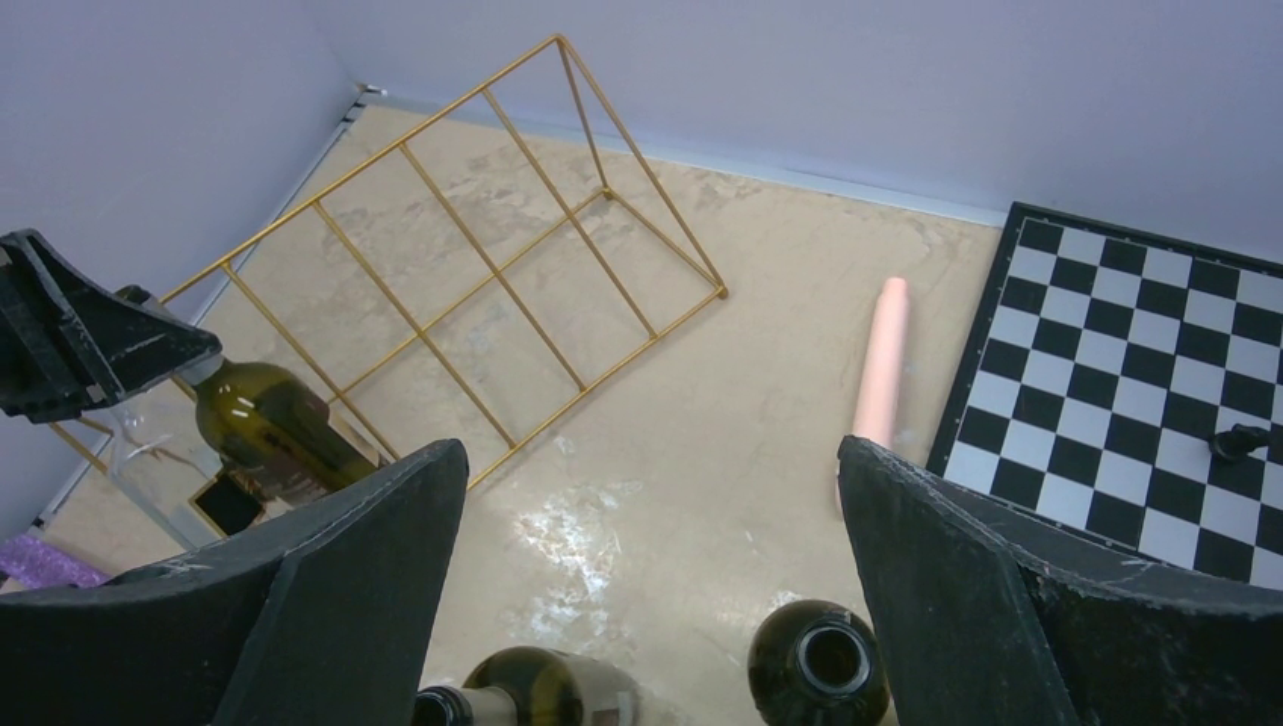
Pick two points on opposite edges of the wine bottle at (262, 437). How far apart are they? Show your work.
Physical size ≈ 7.2 cm
Opposite edges: (237, 466), (308, 388)
Size in the image = √((308 − 237)² + (466 − 388)²) = 105 px
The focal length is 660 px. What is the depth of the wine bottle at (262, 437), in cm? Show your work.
Distance = focal length × physical size ÷ size in the image = 660 × 7.2 ÷ 105 = 45.3 cm
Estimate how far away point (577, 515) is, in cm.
59.2
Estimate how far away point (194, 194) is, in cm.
78.4
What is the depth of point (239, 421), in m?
0.454
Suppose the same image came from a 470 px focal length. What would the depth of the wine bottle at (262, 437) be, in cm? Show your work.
Distance = focal length × physical size ÷ size in the image = 470 × 7.2 ÷ 105 = 32.2 cm
